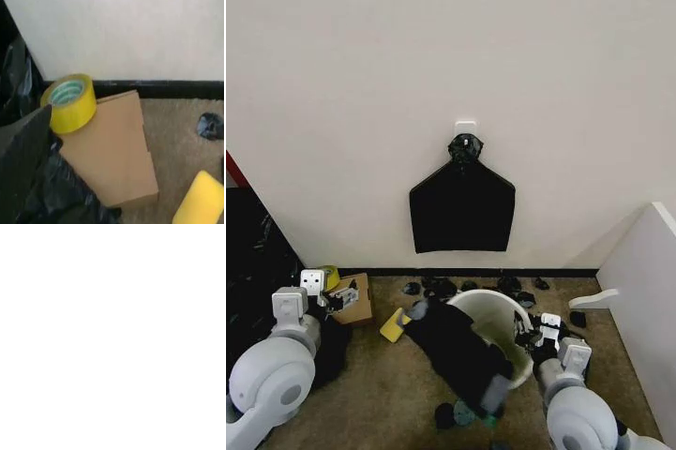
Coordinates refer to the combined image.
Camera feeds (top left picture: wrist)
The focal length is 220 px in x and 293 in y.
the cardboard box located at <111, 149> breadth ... 16.7 cm
